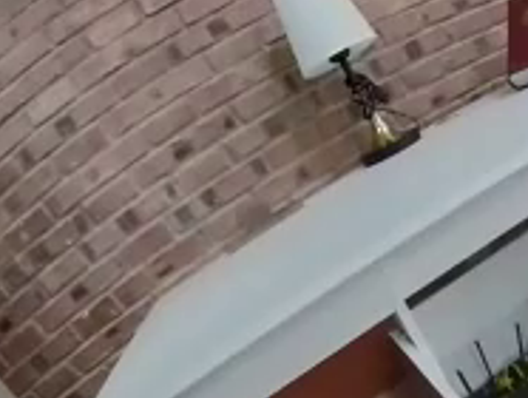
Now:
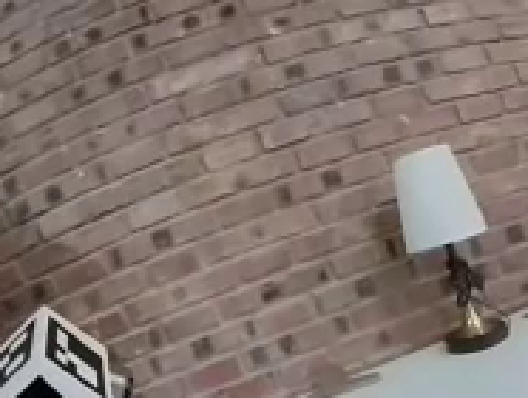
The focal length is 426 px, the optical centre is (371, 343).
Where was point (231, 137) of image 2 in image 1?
[112, 12]
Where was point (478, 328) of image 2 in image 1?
[388, 134]
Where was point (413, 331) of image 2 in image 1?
[331, 160]
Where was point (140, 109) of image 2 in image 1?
[20, 11]
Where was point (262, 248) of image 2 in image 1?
[164, 109]
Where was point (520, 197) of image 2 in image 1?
[412, 14]
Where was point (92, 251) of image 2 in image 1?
[2, 158]
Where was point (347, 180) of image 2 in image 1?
[234, 26]
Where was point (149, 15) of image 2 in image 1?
out of view
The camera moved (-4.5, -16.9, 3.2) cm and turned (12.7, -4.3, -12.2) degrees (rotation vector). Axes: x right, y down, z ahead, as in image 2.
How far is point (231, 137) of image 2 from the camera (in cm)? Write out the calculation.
Same point in image 1: (112, 12)
Lens distortion: too large to triangulate
Depth by eye ~ 77.9 cm
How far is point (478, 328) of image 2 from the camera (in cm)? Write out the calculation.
Same point in image 1: (388, 134)
Lens distortion: too large to triangulate
Depth by eye ~ 80.7 cm
